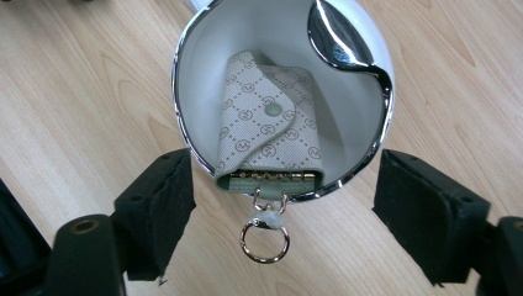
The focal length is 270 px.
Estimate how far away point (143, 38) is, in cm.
23.9
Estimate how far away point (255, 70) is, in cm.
18.9
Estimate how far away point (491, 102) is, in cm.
26.0
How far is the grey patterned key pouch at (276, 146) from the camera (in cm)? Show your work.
Actual size ≈ 6.0 cm
Edges: (219, 141), (320, 151)
Apparent size = √((320 − 219)² + (151 − 141)²) = 101 px
Depth = focal length × actual size / apparent size = 270 × 6.0 / 101 = 16.0 cm
